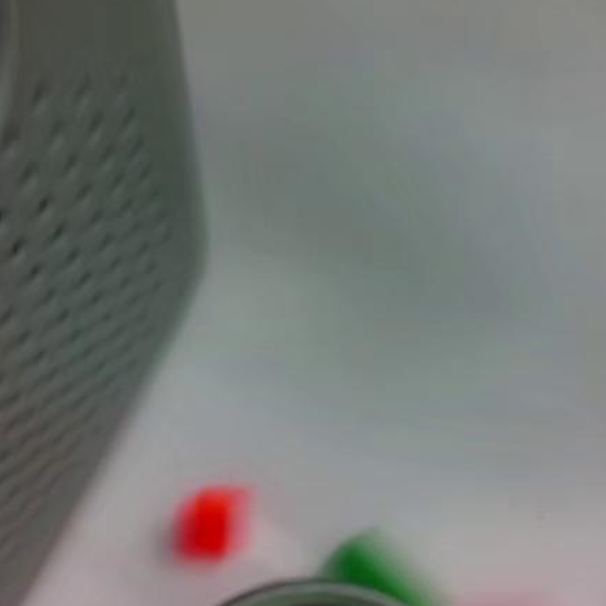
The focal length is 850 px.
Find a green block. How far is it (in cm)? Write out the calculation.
Pixel: (366, 562)
Edges: (339, 548), (437, 588)
Span in the image = sqrt((437 - 339)^2 + (588 - 548)^2) = 106 px
Physical span ≈ 3.2 cm
Depth = focal length * physical span / span in the image = 850 * 3.2 / 106 = 25.7 cm
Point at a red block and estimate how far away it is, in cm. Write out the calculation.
Pixel: (211, 522)
Edges: (209, 560), (213, 486)
Span in the image = sqrt((213 - 209)^2 + (560 - 486)^2) = 74 px
Physical span ≈ 2.3 cm
Depth = focal length * physical span / span in the image = 850 * 2.3 / 74 = 26.4 cm
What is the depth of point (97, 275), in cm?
21.5
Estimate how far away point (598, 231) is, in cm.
31.5
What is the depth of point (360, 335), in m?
0.300
